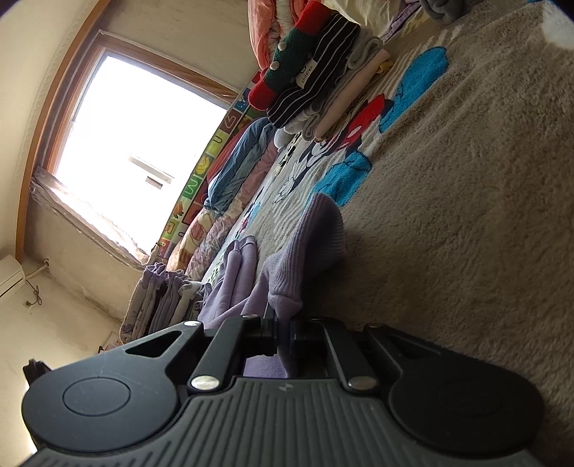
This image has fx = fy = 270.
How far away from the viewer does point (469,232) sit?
About 0.071 m
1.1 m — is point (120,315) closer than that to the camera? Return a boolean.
False
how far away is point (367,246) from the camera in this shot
About 0.126 m
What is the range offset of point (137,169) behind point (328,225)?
About 1.653 m
